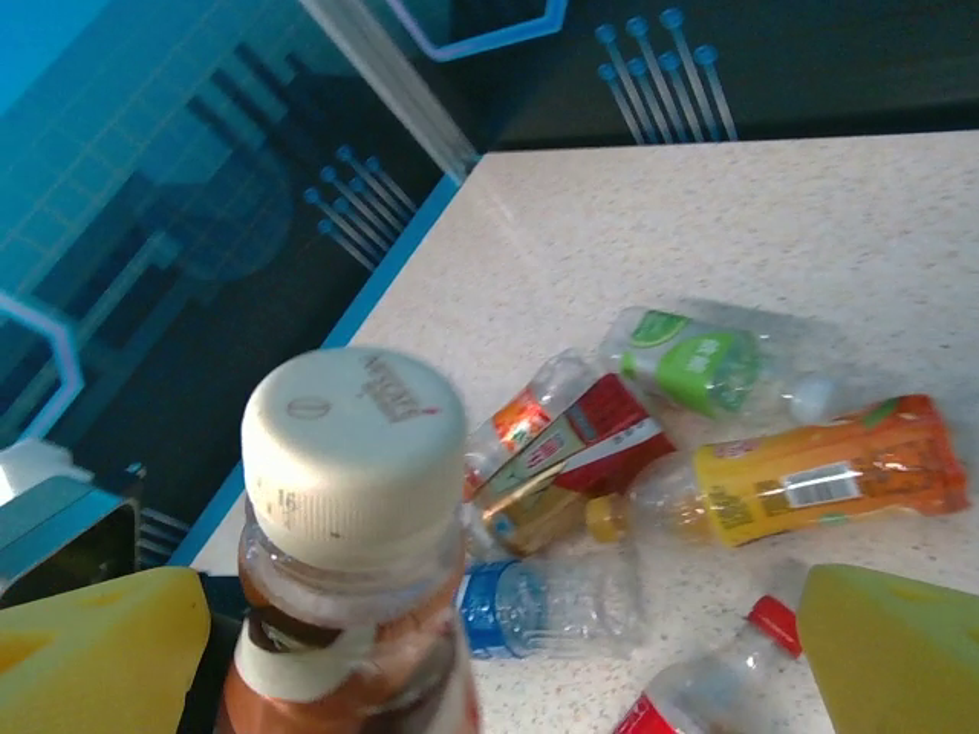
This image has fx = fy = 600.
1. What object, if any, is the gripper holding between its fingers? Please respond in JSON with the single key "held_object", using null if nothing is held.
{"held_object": null}
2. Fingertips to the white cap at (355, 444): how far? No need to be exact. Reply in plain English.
The white cap at (355, 444) is located 34 mm from the end effector's fingertips.
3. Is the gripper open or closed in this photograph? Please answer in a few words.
The gripper is open.
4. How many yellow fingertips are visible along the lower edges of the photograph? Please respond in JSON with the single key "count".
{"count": 2}
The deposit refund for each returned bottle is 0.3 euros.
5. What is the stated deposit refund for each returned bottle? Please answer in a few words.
0.3 euros
